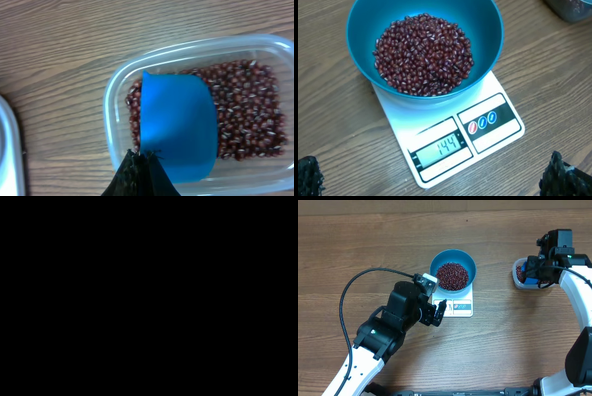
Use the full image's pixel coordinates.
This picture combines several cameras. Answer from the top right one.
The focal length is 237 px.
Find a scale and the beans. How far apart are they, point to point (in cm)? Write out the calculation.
Scale: pixel (494, 126), depth ~ 29.7 cm
Beans: pixel (424, 53), depth ~ 28.5 cm
Offset in the image plane ~ 12.5 cm
Depth offset = 29.7 - 28.5 = 1.2 cm
Distance = sqrt(offset in the image plane**2 + depth offset**2) = sqrt(12.5**2 + 1.2**2) = 12.6 cm
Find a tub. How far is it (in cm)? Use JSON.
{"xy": [567, 3], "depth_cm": 35.4}
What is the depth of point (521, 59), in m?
0.356
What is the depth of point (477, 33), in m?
0.303
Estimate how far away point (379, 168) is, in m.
0.287
